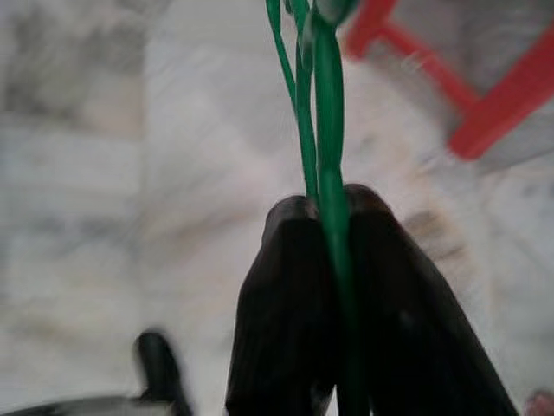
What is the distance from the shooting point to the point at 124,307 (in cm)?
66.0

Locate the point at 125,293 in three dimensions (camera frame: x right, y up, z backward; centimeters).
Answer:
(-28.7, -17.2, -66.3)

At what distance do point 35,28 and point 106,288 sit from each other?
0.642m

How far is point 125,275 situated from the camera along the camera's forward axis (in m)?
0.667

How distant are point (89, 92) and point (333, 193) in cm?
85.5

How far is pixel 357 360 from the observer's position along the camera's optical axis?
6.4 cm

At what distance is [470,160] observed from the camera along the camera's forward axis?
64.6 cm

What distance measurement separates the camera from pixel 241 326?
6.6 centimetres

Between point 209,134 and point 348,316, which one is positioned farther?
point 209,134

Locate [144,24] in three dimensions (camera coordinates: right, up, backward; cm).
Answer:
(-28.6, 38.8, -75.6)

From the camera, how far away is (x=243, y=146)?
67.6cm

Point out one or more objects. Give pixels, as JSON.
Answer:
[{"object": "thin green hanger", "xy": [315, 112]}]

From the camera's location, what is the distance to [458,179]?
64.5 cm

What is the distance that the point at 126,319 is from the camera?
25.85 inches

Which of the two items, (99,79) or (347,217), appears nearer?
(347,217)

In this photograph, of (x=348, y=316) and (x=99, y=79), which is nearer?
(x=348, y=316)

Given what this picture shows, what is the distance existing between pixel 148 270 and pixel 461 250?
58.7 cm

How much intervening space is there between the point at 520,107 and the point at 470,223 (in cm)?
24.4
